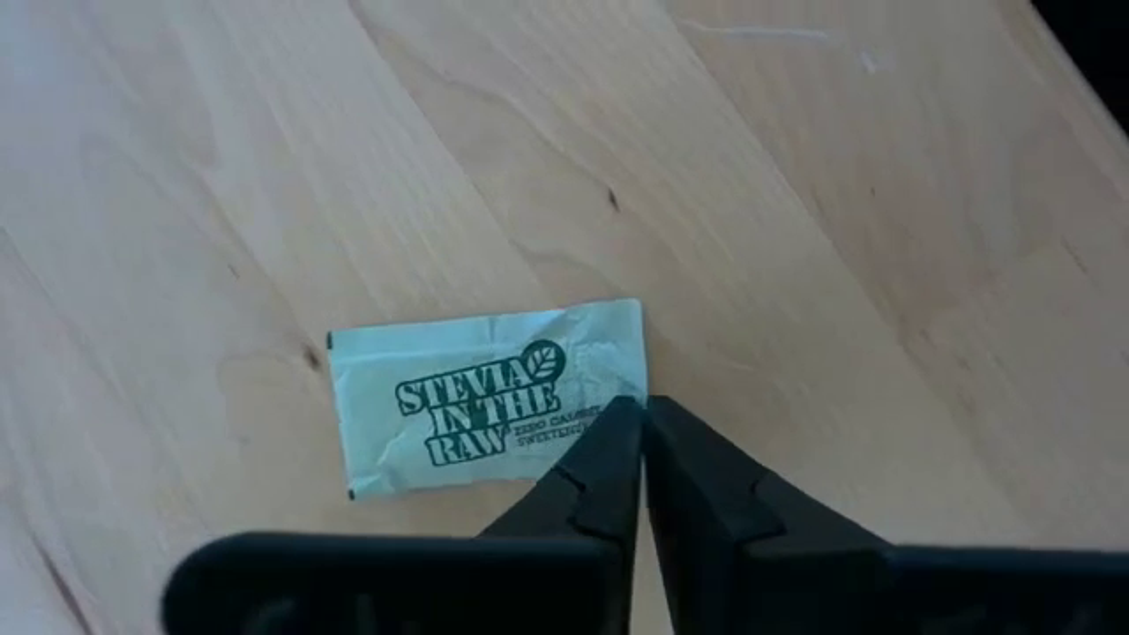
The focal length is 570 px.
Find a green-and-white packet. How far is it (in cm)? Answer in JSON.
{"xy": [471, 395], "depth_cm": 11.2}
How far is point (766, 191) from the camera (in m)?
0.105
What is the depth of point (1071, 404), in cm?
10.0
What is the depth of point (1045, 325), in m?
0.100
